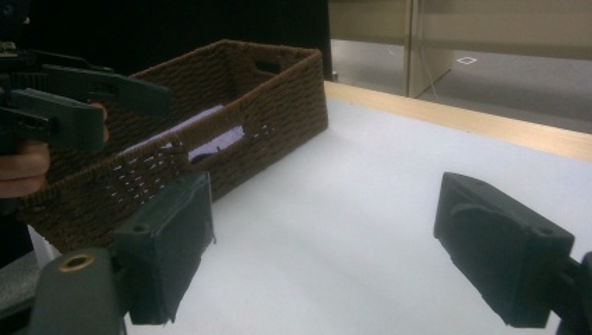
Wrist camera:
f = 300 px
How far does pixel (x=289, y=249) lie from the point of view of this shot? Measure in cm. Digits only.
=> 31.7
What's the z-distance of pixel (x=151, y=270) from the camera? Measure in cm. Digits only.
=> 5.6
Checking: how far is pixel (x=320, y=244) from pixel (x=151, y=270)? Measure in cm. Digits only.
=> 26.9
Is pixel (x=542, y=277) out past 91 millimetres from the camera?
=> No.
